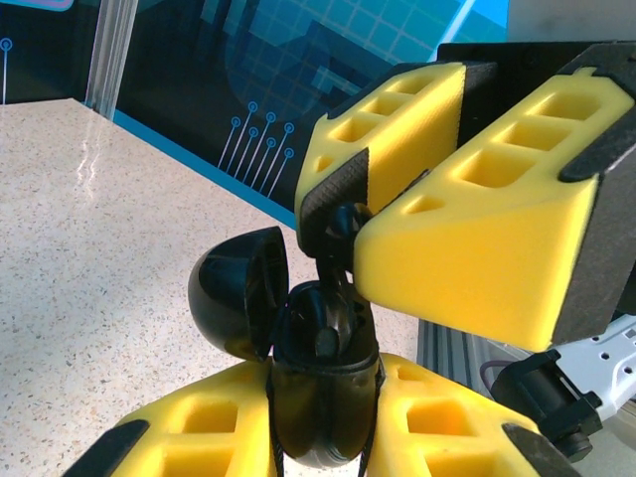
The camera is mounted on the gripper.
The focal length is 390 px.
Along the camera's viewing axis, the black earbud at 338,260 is 8.0 cm out.
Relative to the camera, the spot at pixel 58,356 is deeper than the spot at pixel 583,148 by 25.3 cm.
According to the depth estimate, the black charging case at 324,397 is 6.5 cm from the camera.
